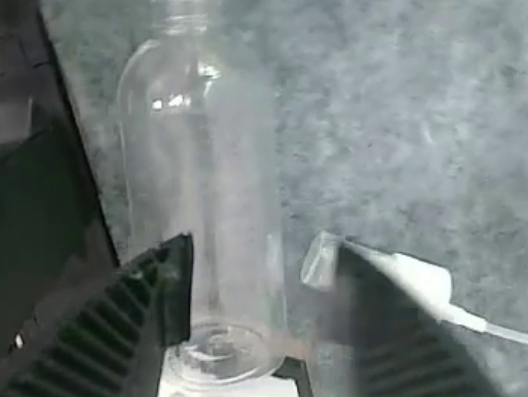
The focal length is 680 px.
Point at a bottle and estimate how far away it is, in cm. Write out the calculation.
Location: (193, 101)
Edge pixels: (129, 187), (274, 173)
Apparent size = √((274 - 129)² + (187 - 173)²) = 146 px
Actual size ≈ 4.6 cm
Distance from the camera = focal length × actual size / apparent size = 680 × 4.6 / 146 = 21.4 cm
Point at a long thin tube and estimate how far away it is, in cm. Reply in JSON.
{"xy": [512, 335], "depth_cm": 22.6}
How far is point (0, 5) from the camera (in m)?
0.200
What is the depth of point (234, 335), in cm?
22.1
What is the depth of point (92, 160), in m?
0.212
